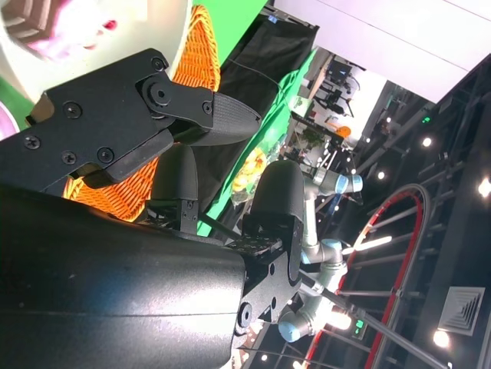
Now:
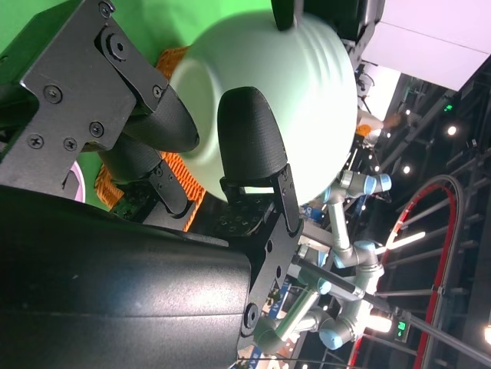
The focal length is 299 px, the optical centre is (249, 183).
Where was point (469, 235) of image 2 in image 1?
[431, 243]
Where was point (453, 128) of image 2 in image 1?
[428, 140]
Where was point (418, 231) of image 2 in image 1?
[385, 235]
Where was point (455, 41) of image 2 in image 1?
[439, 55]
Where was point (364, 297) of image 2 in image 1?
[323, 293]
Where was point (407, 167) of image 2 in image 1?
[382, 173]
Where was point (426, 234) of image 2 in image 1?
[392, 238]
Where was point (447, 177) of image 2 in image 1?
[418, 186]
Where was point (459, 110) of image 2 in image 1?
[435, 123]
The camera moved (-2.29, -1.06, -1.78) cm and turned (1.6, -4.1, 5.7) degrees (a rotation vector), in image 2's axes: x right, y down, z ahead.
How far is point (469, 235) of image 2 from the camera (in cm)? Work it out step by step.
Match in image 1: (431, 243)
Lens distortion: small
Without the rotation = (431, 243) rotated by (-1.6, 4.1, -5.7) degrees = (469, 234)
Parallax in y = 234 - 235 = -1 px, too small to triangulate
Estimated depth ≈ 384.3 cm
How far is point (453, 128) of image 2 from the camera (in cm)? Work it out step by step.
Match in image 1: (428, 140)
Lens distortion: small
Without the rotation = (428, 140) rotated by (-1.6, 4.1, -5.7) degrees = (452, 127)
Parallax in x = 452 - 453 = -1 px, too small to triangulate
Estimated depth ≈ 502.4 cm
